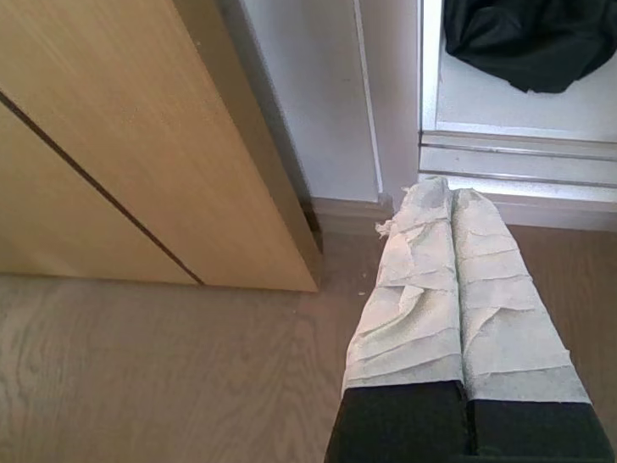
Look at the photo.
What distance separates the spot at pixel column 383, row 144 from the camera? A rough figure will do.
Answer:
approximately 24 inches
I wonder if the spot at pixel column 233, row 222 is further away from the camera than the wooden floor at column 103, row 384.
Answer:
nope
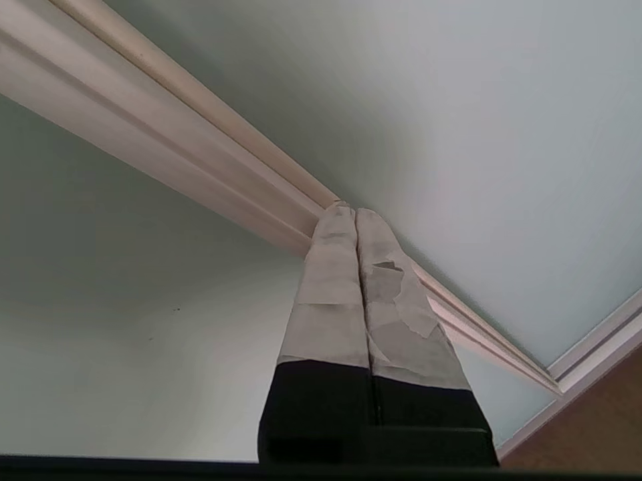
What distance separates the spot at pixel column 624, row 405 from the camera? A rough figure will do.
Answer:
approximately 30 inches
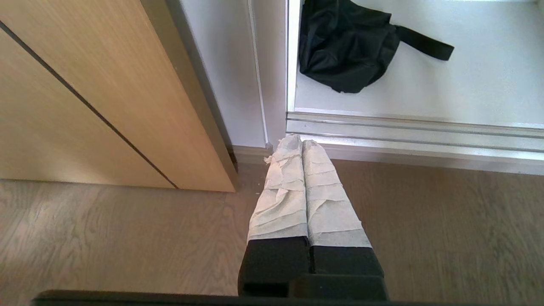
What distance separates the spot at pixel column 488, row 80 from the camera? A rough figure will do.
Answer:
approximately 31 inches
